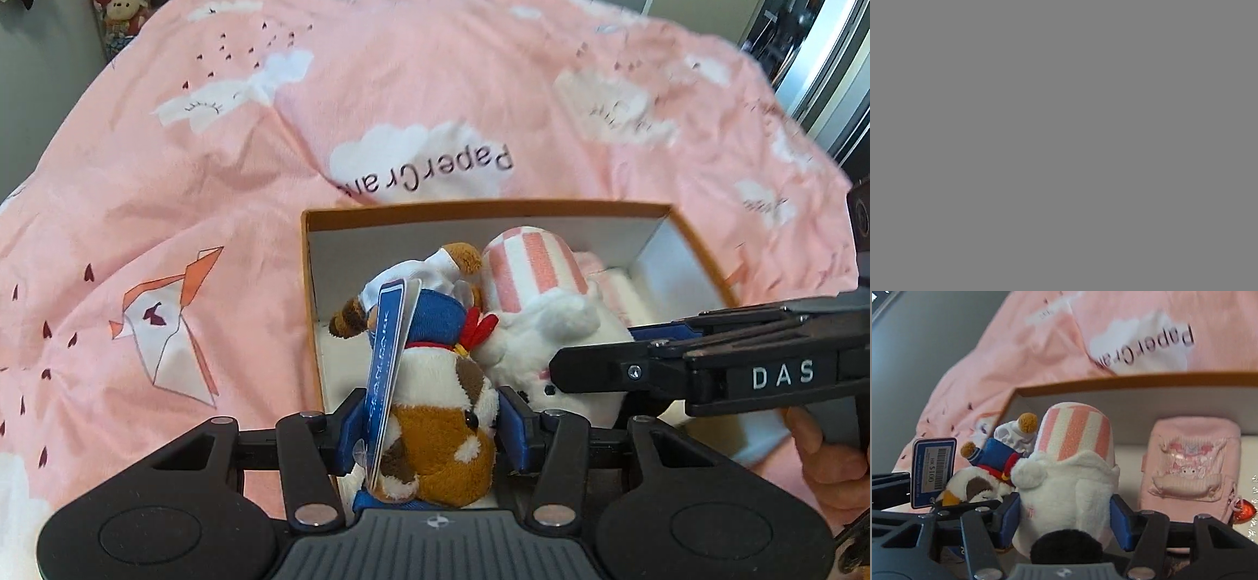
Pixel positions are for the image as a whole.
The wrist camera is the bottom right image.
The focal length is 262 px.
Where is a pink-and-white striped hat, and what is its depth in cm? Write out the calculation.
Pixel: (1075, 432)
Opposite edges: (1039, 427), (1112, 437)
Size in pixels = sqrt((1112 - 1039)^2 + (437 - 427)^2) = 74 px
Physical size: about 4.4 cm
Distance from the camera = focal length * physical size / size in pixels = 262 * 4.4 / 74 = 15.6 cm
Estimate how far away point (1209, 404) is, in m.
0.198
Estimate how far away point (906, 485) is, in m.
0.182
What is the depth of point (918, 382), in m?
1.248
